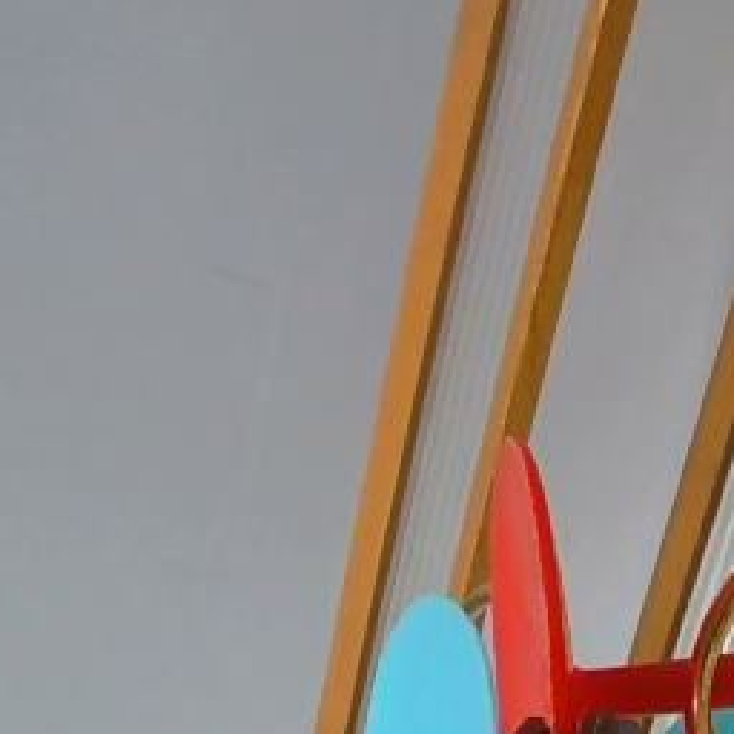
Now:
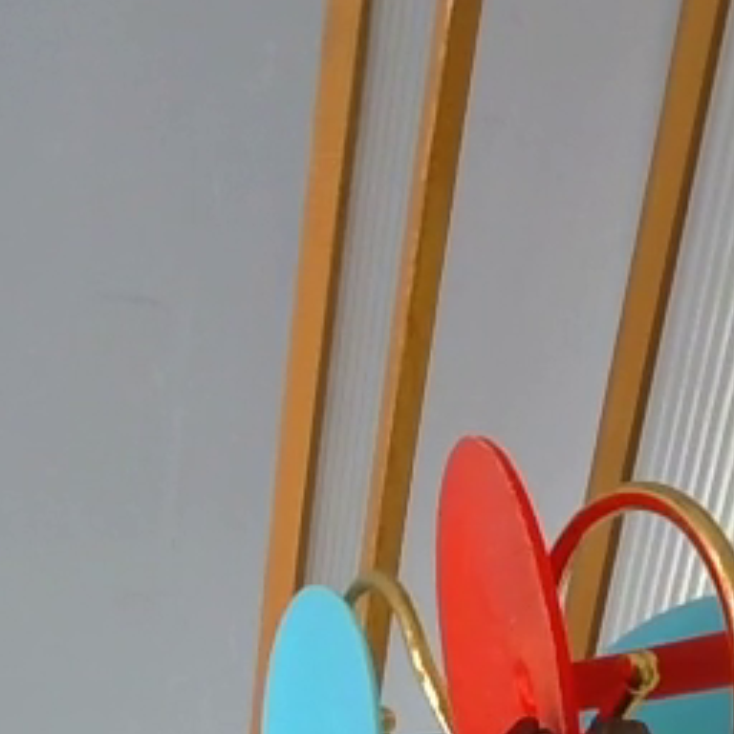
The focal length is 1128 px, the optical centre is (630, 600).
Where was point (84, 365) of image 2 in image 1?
[176, 337]
